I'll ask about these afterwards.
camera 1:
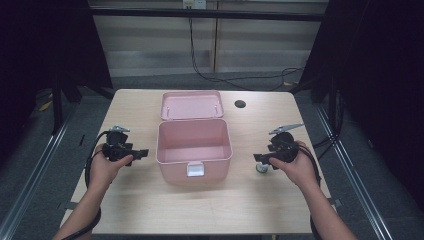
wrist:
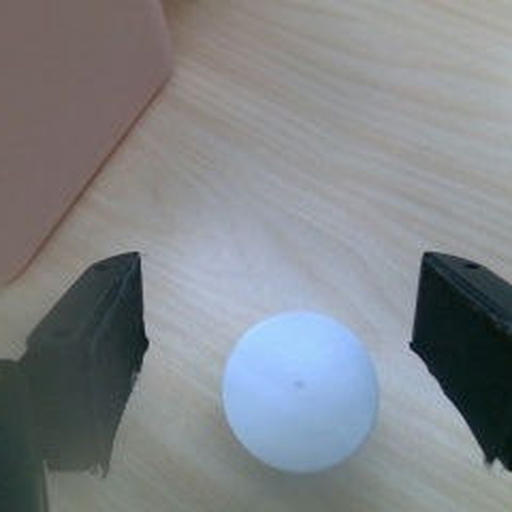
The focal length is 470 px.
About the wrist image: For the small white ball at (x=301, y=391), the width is 0.040 metres.
